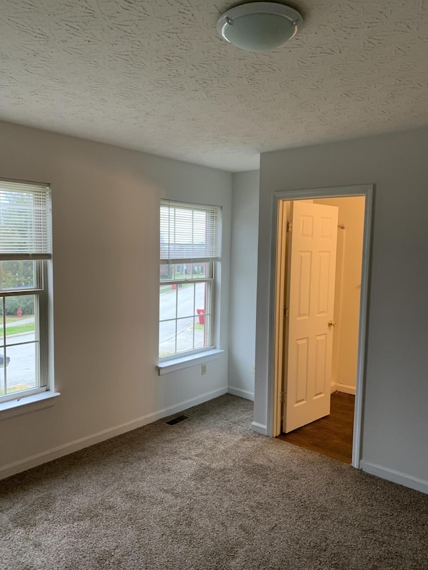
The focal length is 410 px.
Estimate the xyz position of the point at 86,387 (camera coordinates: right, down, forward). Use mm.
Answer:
(-1023, 827, 3277)

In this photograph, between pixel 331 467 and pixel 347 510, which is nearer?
pixel 347 510

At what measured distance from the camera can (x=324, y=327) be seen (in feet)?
12.7

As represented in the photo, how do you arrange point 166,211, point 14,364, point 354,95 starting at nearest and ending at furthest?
point 354,95 < point 14,364 < point 166,211

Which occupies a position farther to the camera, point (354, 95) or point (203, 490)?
point (203, 490)

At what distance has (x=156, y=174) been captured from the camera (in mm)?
3676

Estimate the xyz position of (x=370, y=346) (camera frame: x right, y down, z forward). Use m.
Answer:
(1.12, 0.44, 2.92)

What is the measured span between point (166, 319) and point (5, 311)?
151cm

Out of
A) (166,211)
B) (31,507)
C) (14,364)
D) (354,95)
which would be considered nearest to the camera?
(354,95)

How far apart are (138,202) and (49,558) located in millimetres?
2570

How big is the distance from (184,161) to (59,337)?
6.49 feet

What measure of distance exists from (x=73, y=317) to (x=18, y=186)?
1025 mm

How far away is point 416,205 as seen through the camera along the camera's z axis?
269 cm

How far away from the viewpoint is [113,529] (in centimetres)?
231

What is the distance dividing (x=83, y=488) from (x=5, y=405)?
788 mm

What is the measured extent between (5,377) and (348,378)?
359 cm

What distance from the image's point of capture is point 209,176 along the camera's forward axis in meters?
4.19

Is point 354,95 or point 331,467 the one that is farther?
point 331,467

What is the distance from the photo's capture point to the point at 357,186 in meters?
2.93

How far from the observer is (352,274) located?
4.62 meters

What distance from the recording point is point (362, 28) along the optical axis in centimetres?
143

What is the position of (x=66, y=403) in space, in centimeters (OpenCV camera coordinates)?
(-114, 91, 315)

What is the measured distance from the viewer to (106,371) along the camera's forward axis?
3414mm
